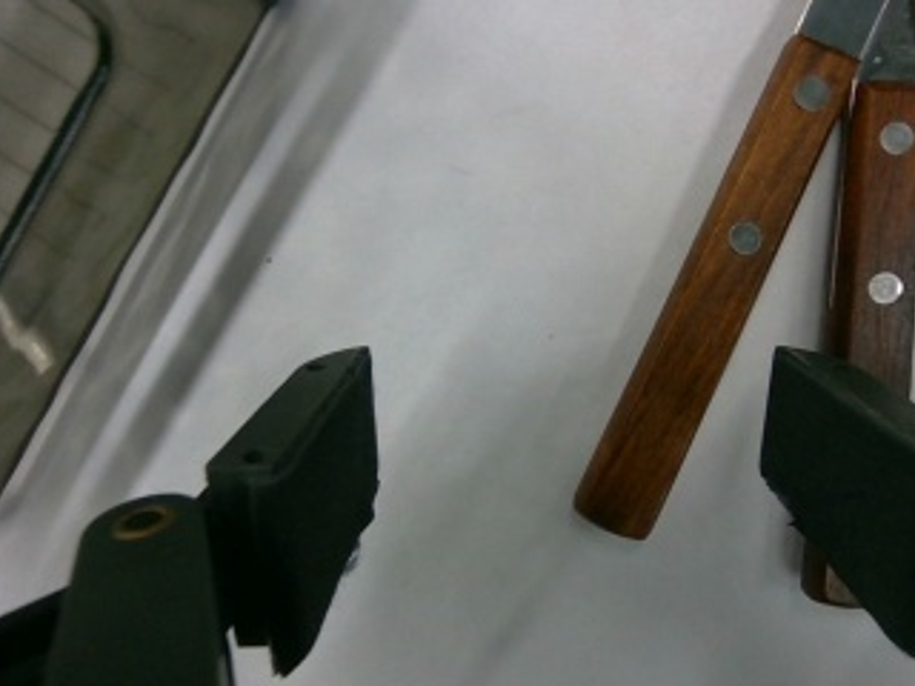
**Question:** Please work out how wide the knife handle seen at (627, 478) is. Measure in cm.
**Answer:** 1.4 centimeters

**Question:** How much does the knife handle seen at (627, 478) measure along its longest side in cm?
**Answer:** 9.7 centimeters

